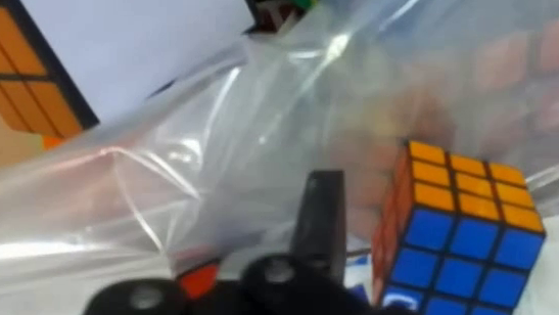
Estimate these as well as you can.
What is the distance between the camera and pixel (231, 10) (m)? Return JSON.
=> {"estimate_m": 0.197}
Depth to pixel (267, 131), please. [m] Return JSON.
=> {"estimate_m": 0.161}
Please report the distance between the lens and pixel (277, 102). [m] Return JSON.
=> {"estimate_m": 0.159}
Estimate depth: pixel (463, 20). [m] Return JSON.
=> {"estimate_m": 0.166}
How far does the camera sit from pixel (370, 144) (m)? Return JSON.
=> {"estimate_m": 0.171}
